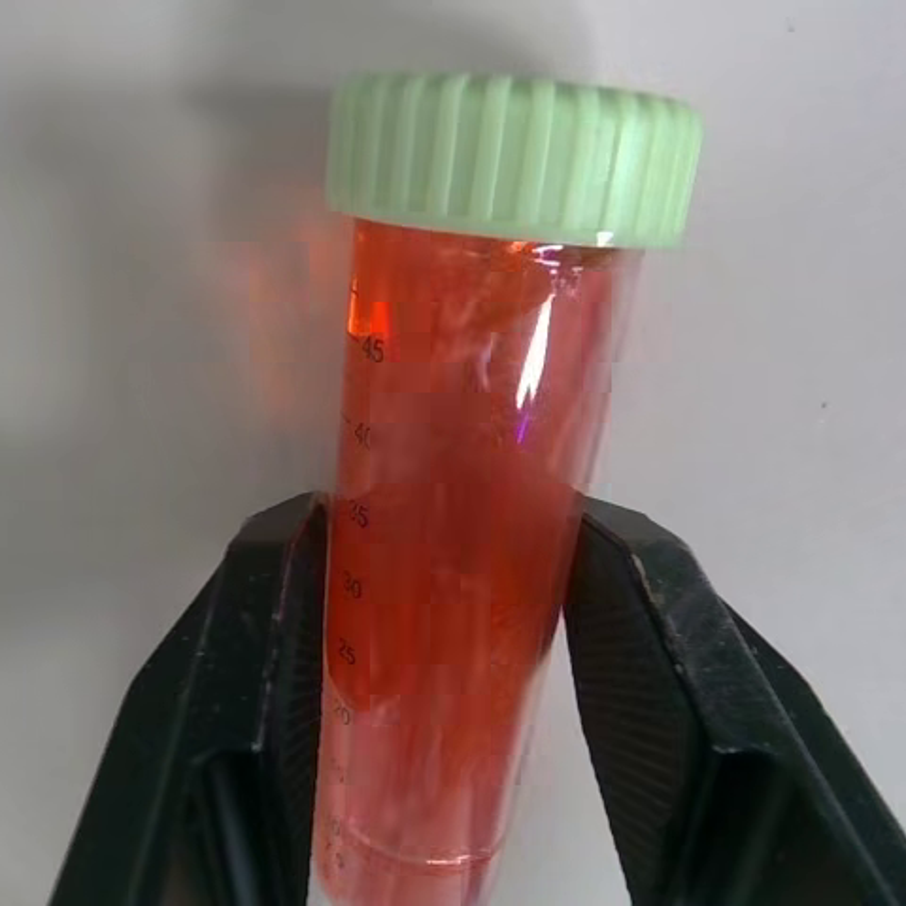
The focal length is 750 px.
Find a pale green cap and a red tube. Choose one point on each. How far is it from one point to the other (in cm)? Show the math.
Pale green cap: pixel (512, 155), depth ≈ 6.7 cm
Red tube: pixel (453, 567), depth ≈ 8.4 cm
Offset across the image ≈ 3.9 cm
Depth offset = 8.4 - 6.7 = 1.7 cm
Total distance = sqrt(offset across the image^2 + depth offset^2) = sqrt(3.9^2 + 1.7^2) = 4.3 cm
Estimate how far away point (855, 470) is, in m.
0.104
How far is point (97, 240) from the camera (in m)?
0.093
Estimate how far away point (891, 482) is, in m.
0.105
